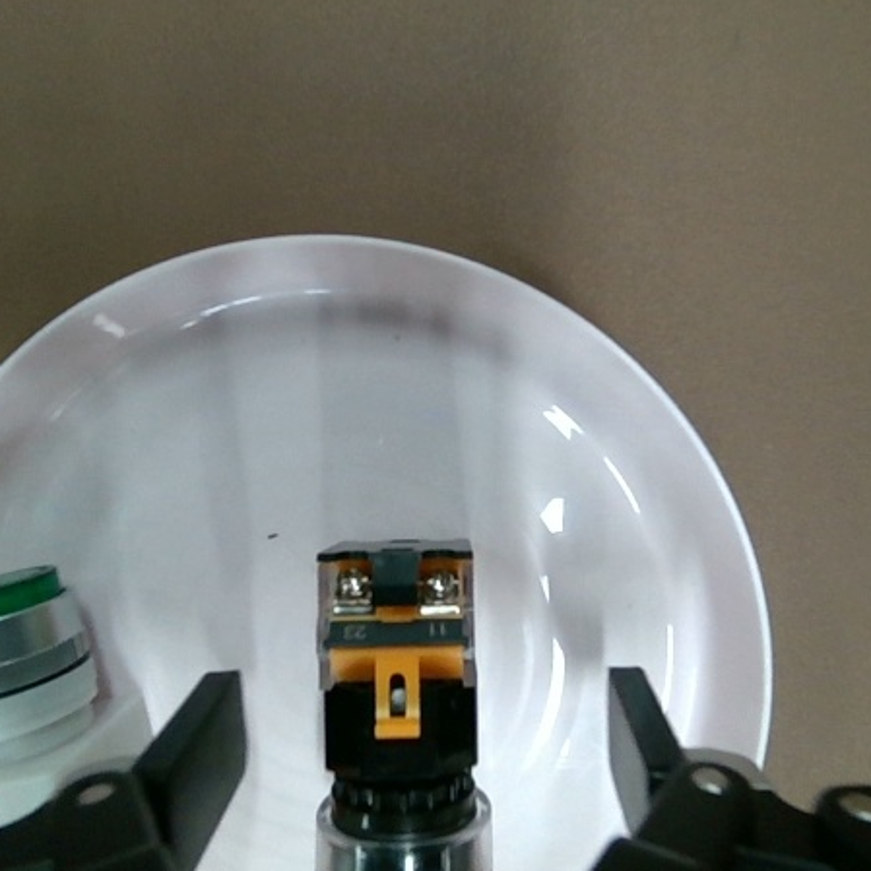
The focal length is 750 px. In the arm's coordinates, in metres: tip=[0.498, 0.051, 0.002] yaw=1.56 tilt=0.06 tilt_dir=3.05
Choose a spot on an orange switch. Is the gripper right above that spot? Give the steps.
Orange switch: at (398, 672)
Going straight down, the gripper lands at: (424, 693)
Gap right in the picture ≈ -0.003 m
Gap up in the picture ≈ 0.016 m
Picture right, in the arm's axes = (cos(yaw), sin(yaw)) = (cos(1.56), sin(1.56)) = (0.011, 1.000)
Picture up, in the arm's axes = (-sin(yaw), cos(yaw)) = (-1.000, 0.011)
Move = gap right × picture right + gap up × picture up = -0.003 × (0.011, 1.000) + 0.016 × (-1.000, 0.011) = (-0.016, -0.003) m
Goal = tip + move = (0.498, 0.051) + (-0.016, -0.003) = (0.482, 0.048) m
Distance to move = √((-0.016)² + (-0.003)²) = 0.016 m
Lined up (within 0.02 m)? 0.016 < 0.02, so yes
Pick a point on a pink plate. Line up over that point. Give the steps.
Pink plate: at (623, 536)
Going straight down, the gripper lands at: (424, 693)
Gap right in the picture ≈ 0.044 m
Gap up in the picture ≈ 0.034 m
Picture right, in the arm's axes = (cos(yaw), sin(yaw)) = (cos(1.56), sin(1.56)) = (0.011, 1.000)
Picture up, in the arm's axes = (-sin(yaw), cos(yaw)) = (-1.000, 0.011)
Move = gap right × picture right + gap up × picture up = 0.044 × (0.011, 1.000) + 0.034 × (-1.000, 0.011) = (-0.034, 0.044) m
Goal = tip + move = (0.498, 0.051) + (-0.034, 0.044) = (0.464, 0.095) m
Distance to move = √((-0.034)² + 0.044²) = 0.056 m
Lined up already (within 0.02 m)? 0.056 ≥ 0.02, so no
